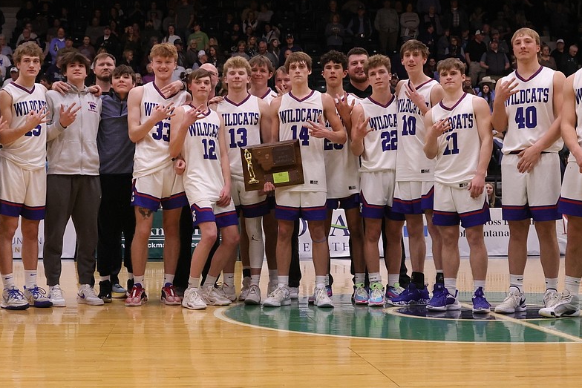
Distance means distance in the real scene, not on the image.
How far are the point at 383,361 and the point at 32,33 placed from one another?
17.5 m

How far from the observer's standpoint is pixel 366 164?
7.29 meters

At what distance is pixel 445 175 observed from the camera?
6.82 meters

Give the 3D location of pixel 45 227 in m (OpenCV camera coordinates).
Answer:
(-2.20, 0.30, 7.13)

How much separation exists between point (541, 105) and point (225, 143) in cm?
269

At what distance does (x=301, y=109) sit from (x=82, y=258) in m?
2.43

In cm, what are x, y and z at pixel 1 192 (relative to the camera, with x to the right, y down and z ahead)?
(-252, -1, 689)

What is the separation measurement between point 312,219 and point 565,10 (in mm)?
18907

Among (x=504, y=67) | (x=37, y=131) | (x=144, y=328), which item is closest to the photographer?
(x=144, y=328)

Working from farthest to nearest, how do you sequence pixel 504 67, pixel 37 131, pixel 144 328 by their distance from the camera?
1. pixel 504 67
2. pixel 37 131
3. pixel 144 328

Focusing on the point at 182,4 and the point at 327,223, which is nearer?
the point at 327,223

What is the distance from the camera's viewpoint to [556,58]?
1967 centimetres

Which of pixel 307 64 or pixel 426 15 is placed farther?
pixel 426 15

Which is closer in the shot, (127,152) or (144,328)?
(144,328)

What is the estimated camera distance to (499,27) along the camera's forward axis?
22.1 metres

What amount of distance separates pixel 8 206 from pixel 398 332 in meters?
3.50

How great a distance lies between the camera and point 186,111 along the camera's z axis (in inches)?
272

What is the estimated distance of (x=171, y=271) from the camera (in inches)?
284

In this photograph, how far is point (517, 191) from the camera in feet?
21.9

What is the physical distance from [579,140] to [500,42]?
15.1m

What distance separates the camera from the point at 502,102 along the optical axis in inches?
264

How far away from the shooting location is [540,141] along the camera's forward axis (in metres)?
6.53

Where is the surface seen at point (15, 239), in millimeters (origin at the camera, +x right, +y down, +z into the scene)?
(-4923, 815, 14160)
